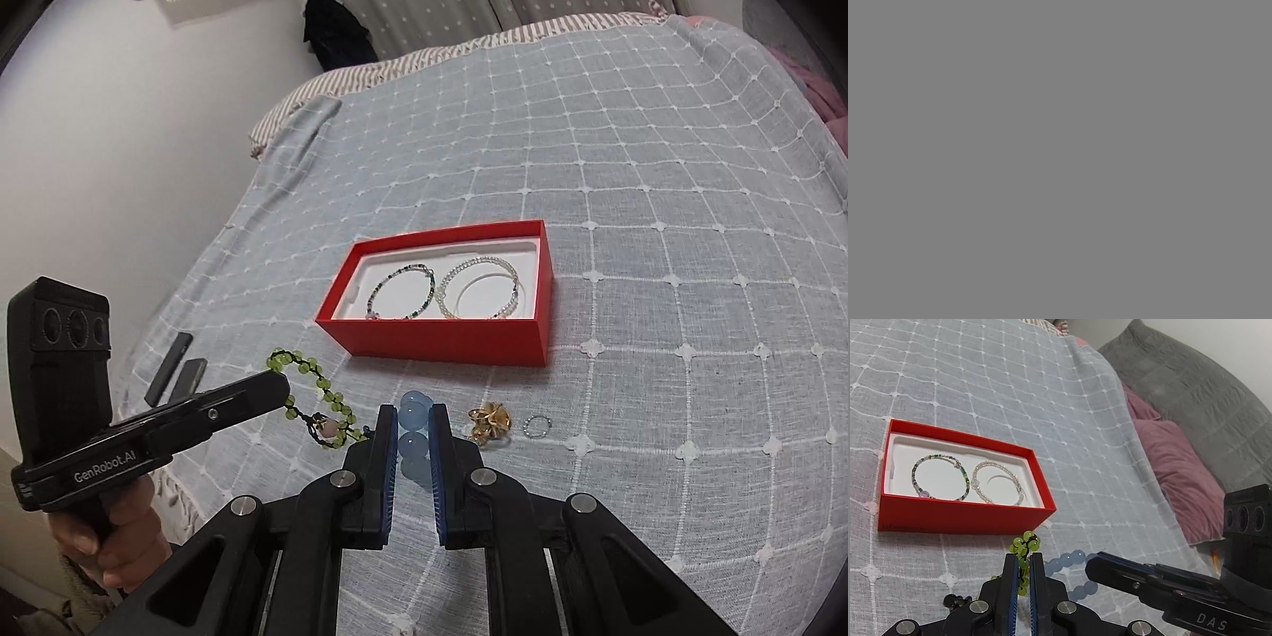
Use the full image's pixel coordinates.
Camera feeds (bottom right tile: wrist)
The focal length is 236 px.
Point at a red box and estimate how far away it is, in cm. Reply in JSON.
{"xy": [963, 519], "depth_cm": 21.4}
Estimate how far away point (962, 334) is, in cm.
58.1
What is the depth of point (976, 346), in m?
0.594
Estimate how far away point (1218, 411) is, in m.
0.813
